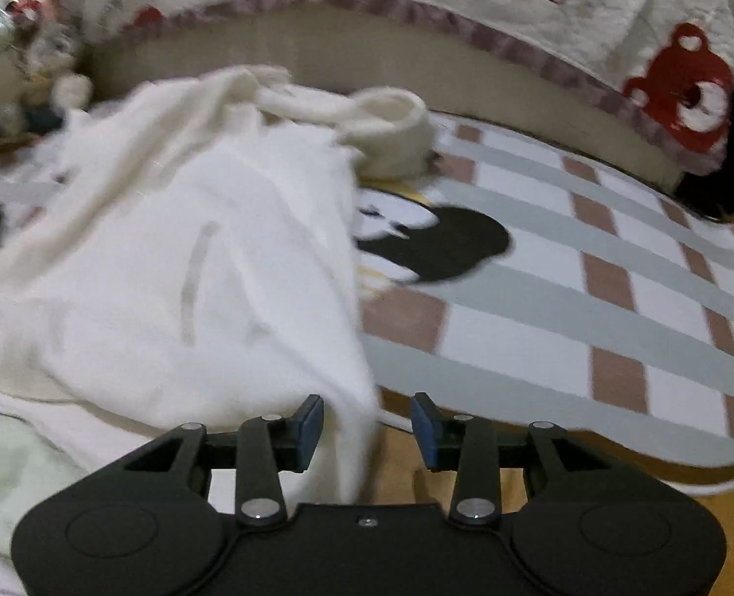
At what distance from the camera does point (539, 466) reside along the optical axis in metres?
0.07

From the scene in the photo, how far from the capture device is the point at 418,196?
413 mm

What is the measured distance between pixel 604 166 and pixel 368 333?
0.55 metres

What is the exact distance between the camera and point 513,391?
0.26 m

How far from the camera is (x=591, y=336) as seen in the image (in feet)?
0.97

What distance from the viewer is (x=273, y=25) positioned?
55.8 cm

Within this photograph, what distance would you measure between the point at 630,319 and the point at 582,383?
11.7cm

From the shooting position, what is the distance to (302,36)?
0.56m

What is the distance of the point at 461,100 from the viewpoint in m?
0.57

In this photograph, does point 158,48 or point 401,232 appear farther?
point 158,48

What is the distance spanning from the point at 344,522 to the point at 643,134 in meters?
0.70

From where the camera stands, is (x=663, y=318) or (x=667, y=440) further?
(x=663, y=318)

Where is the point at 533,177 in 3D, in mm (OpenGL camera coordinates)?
(237, 176, -467)

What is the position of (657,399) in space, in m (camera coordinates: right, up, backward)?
(0.274, -0.090, -0.253)

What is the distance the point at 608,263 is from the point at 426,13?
18.66 inches

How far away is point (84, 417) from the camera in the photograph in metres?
0.22

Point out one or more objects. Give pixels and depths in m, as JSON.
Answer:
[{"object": "checked bed sheet", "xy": [591, 294], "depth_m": 0.331}]

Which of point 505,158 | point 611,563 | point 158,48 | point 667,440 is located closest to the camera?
point 611,563
